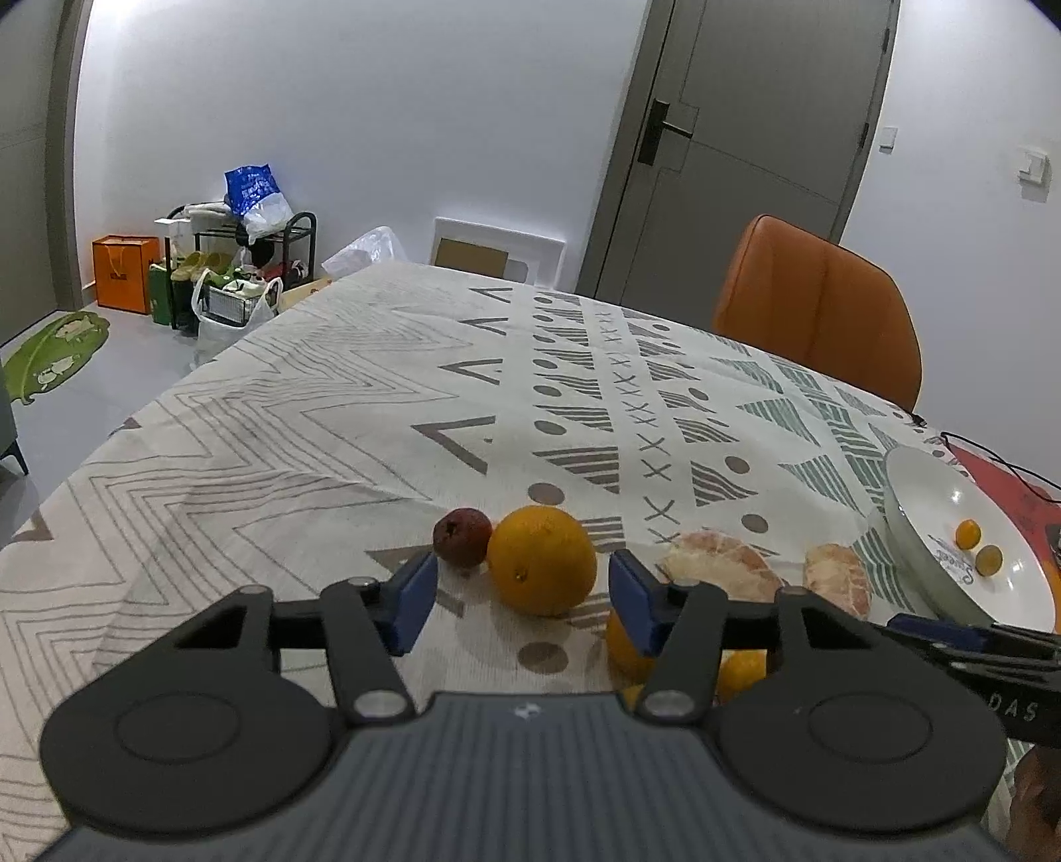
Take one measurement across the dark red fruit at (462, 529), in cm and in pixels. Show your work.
Real span: about 2.5 cm
Edge pixels: (453, 566), (468, 508)
Span in the image = sqrt((468 - 453)^2 + (566 - 508)^2) = 60 px
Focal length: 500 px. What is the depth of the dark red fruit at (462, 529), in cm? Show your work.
Depth = focal length * real span / span in the image = 500 * 2.5 / 60 = 20.8 cm
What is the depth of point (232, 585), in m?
0.161
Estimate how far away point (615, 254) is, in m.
1.602
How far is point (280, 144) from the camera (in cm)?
143.1
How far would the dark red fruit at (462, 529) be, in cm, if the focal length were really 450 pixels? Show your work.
Depth = focal length * real span / span in the image = 450 * 2.5 / 60 = 18.8 cm
